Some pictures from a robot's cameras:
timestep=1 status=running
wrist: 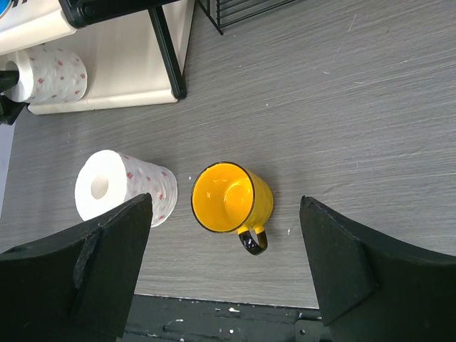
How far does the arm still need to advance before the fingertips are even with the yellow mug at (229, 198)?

0.153 meters

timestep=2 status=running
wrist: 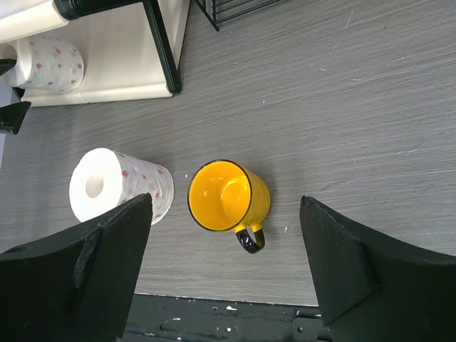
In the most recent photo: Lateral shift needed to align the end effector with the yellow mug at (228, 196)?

Right by 0.001 meters

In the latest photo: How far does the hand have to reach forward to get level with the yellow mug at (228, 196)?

0.153 meters

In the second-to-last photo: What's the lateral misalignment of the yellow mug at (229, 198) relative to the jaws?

Right by 0.003 meters

